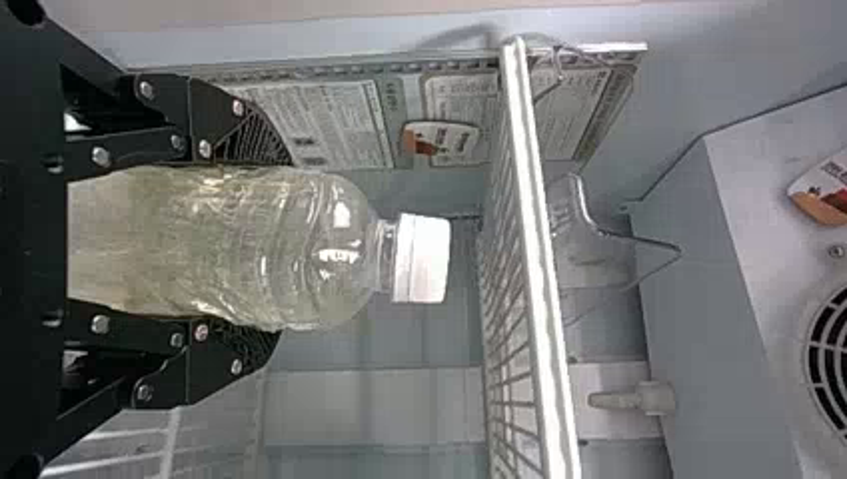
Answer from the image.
[request] To guard the white cap at (422, 256) against a sideways collision with the bottle at (260, 246), on which side of the white cap at (422, 256) should a bumper go, right or left?
[reply] Left.
[request] Which way would a fan aimed from the bottle at (260, 246) at the white cap at (422, 256) push the air, left or right as seen by the camera?
[reply] Right.
[request] Rebuilding this photo as paper cutout layers, should the printed notice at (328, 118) be placed behind the white cap at (422, 256)?
[reply] Yes.
[request] Would it be a mistake to say the white cap at (422, 256) is farther from the camera than the printed notice?
[reply] Yes.
